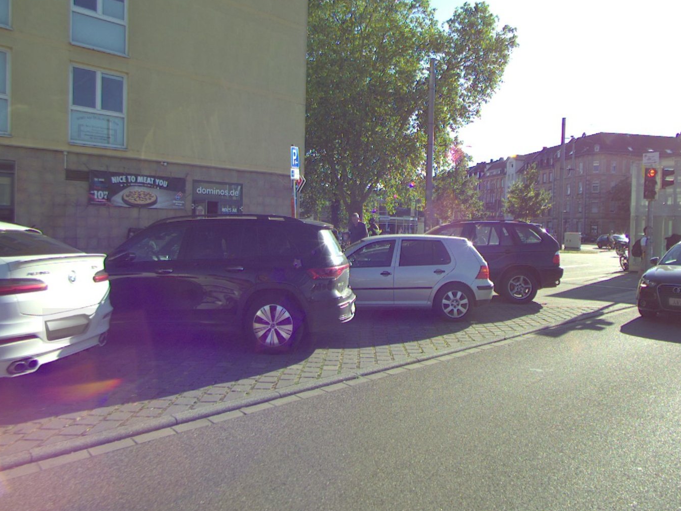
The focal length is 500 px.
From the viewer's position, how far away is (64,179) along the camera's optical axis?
13841 millimetres

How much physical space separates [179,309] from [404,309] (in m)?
4.54

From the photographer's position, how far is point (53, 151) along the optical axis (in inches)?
535

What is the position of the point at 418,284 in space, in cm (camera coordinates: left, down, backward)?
(-130, 46, -844)

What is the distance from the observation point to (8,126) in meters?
12.9

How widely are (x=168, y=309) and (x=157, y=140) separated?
35.2 feet

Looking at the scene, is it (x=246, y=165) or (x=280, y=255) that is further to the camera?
(x=246, y=165)

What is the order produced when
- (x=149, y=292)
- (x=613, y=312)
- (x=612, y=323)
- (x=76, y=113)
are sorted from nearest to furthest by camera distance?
1. (x=149, y=292)
2. (x=612, y=323)
3. (x=613, y=312)
4. (x=76, y=113)

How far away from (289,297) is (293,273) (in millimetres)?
302

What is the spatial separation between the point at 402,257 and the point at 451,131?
3716 centimetres

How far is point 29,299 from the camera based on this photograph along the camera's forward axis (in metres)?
4.03

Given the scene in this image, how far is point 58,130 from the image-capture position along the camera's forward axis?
13.5m

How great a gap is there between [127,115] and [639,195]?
18.5 metres

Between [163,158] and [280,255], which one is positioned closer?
[280,255]

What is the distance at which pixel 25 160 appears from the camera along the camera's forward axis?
13.2 m

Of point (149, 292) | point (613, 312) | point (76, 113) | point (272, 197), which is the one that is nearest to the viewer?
point (149, 292)

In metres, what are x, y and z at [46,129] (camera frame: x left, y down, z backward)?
(8.05, -3.32, -13.34)

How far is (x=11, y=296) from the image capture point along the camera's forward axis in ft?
12.7

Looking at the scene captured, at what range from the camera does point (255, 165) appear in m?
17.9

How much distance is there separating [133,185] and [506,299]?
11193 mm

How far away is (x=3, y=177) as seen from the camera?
12.9m

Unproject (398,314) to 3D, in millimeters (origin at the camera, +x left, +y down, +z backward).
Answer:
(-1023, 994, -8890)

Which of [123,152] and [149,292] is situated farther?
[123,152]
